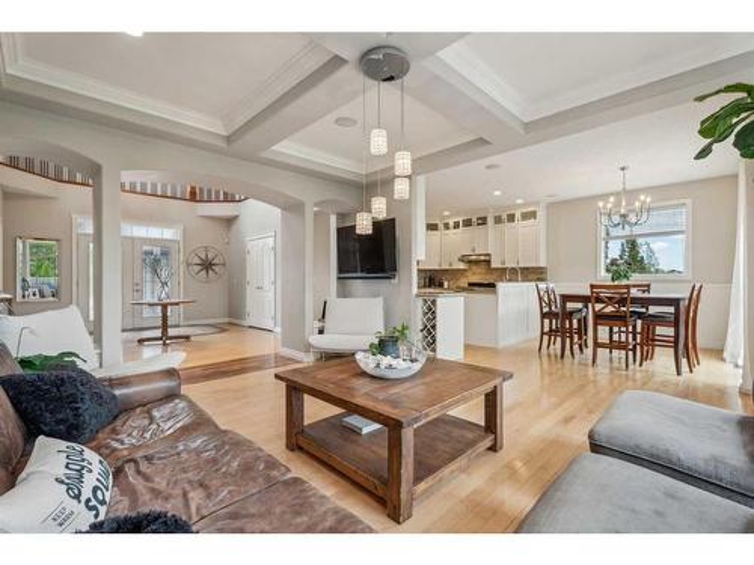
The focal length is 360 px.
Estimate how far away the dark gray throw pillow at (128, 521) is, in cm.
74.5
